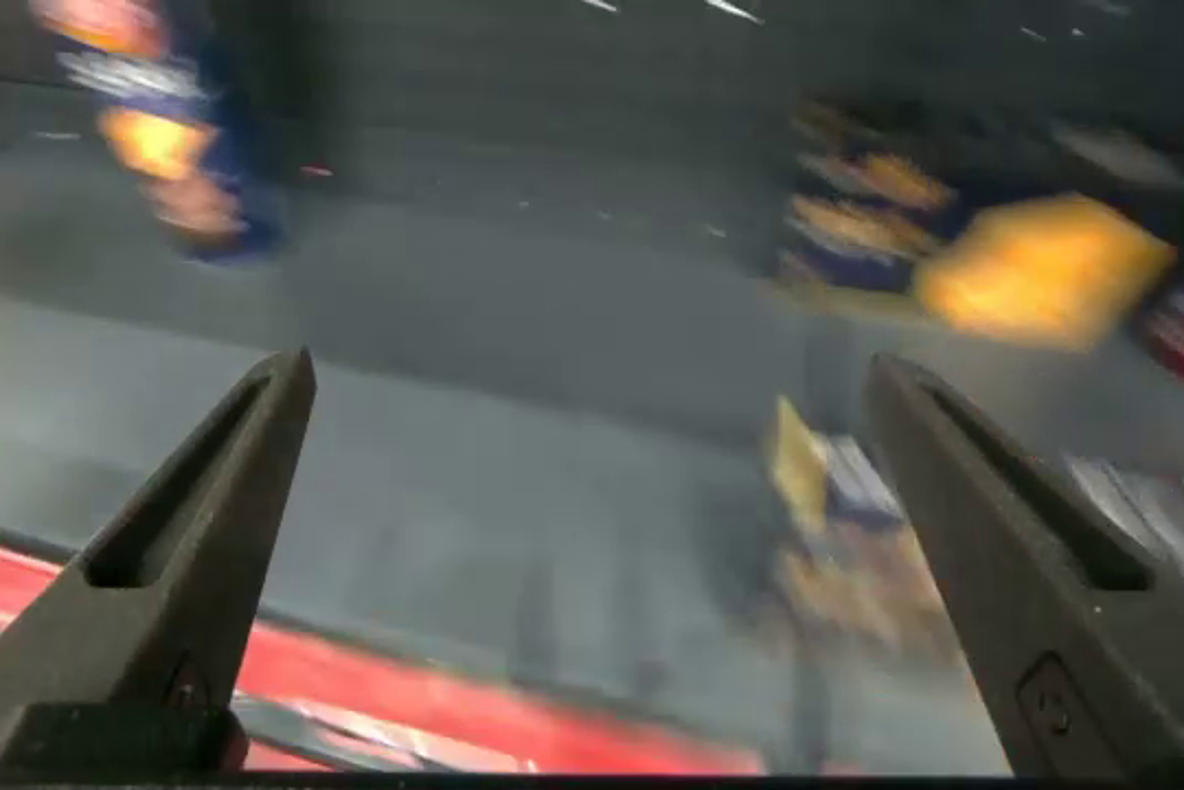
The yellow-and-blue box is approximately 4.5 inches in width.
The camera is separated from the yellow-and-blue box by 14.7 inches.
